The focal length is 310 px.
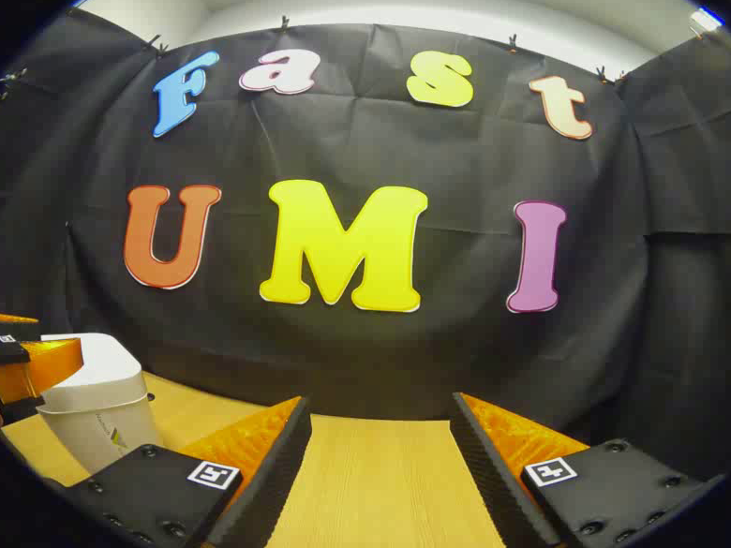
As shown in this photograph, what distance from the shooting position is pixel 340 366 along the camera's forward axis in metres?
0.69

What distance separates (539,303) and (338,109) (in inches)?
29.98

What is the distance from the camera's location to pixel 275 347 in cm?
68.2

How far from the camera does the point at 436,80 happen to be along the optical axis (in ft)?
2.23

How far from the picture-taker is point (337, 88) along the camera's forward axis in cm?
68.1

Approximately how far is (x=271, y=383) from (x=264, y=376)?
1.16 inches

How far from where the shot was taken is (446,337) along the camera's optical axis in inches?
26.04

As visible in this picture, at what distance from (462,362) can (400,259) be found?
0.33 meters

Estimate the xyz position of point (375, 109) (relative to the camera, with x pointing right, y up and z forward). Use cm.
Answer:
(1.9, 48.8, 67.6)

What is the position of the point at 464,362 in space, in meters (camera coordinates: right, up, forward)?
(0.239, -0.246, 0.678)

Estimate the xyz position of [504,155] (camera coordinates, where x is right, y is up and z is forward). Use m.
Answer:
(0.356, 0.349, 0.659)

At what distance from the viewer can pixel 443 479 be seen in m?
0.46

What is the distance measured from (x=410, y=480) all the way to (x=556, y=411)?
520 mm

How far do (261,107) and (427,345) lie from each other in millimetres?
824

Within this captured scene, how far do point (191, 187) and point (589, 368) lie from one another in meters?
1.25

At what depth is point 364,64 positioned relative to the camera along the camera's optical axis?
26.68 inches

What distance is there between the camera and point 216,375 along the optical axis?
69.8cm

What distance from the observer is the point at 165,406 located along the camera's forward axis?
0.59 metres
